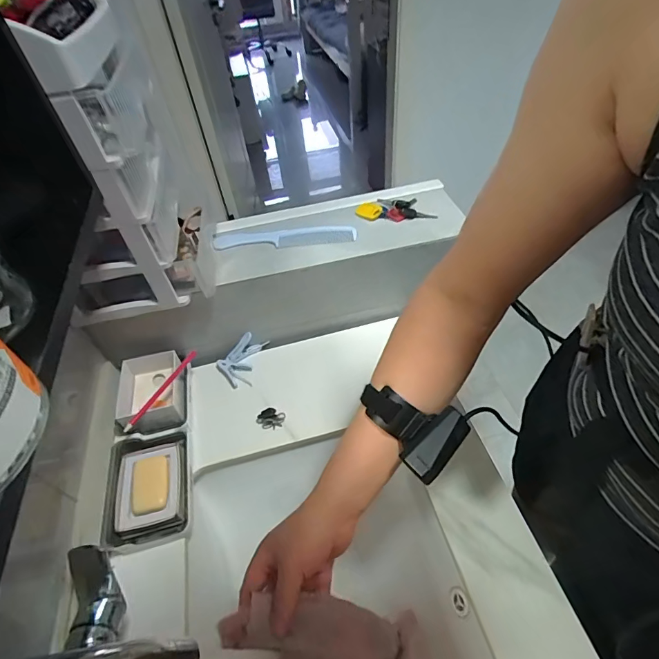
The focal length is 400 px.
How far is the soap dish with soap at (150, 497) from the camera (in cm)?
52.2
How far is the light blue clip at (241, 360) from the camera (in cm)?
65.6
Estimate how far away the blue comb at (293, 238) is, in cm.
64.0
